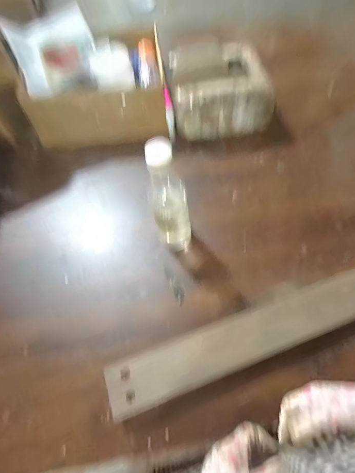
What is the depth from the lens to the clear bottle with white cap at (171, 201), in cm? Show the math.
Edges: (159, 136), (176, 252)
Actual span across the view: about 20.0 cm
Apparent span = sqrt((176 - 159)^2 + (252 - 136)^2) = 117 px
Focal length: about 290 px
Distance from the camera = focal length * actual span / apparent span = 290 * 20.0 / 117 = 49.6 cm
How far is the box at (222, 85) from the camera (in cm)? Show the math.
Edges: (171, 93), (274, 93)
Actual span across the view: about 24.8 cm
Apparent span = 274 - 171 = 103 px
Distance from the camera = focal length * actual span / apparent span = 290 * 24.8 / 103 = 69.8 cm
